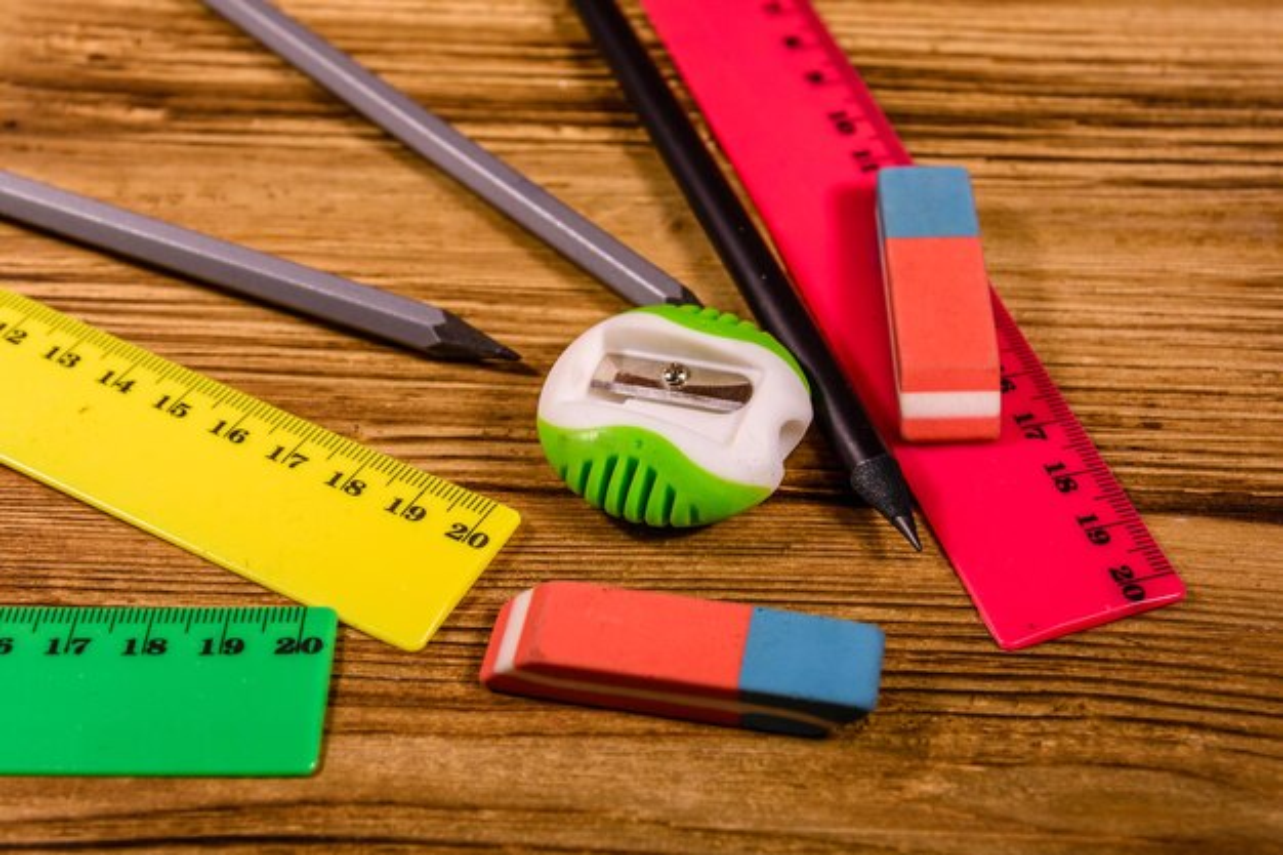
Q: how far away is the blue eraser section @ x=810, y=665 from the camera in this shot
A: approximately 11.1 inches
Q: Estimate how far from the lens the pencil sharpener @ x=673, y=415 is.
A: approximately 12.0 inches
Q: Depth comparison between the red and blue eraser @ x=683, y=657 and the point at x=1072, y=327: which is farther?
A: the point at x=1072, y=327
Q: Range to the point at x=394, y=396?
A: approximately 12.9 inches
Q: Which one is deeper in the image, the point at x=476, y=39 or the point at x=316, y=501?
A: the point at x=476, y=39
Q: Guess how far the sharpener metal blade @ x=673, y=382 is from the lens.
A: approximately 12.2 inches
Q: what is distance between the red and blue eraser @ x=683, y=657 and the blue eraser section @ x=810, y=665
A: approximately 0.6 inches
